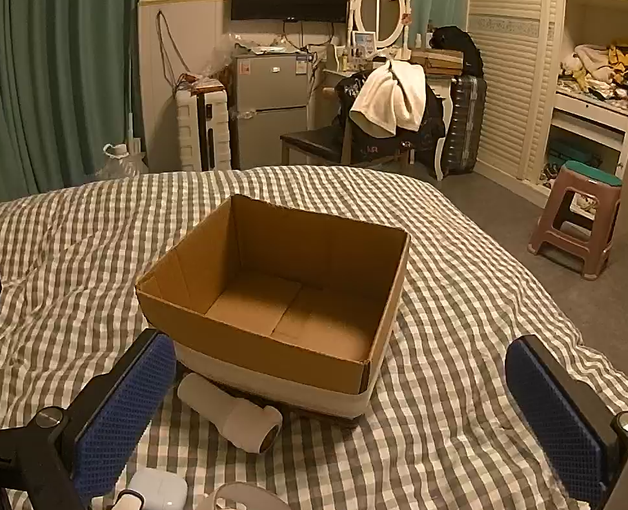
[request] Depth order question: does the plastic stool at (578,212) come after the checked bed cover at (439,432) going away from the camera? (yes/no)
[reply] Yes.
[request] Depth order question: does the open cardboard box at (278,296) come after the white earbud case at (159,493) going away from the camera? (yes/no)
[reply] Yes.
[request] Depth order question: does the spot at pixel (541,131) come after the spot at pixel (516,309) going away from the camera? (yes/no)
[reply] Yes.
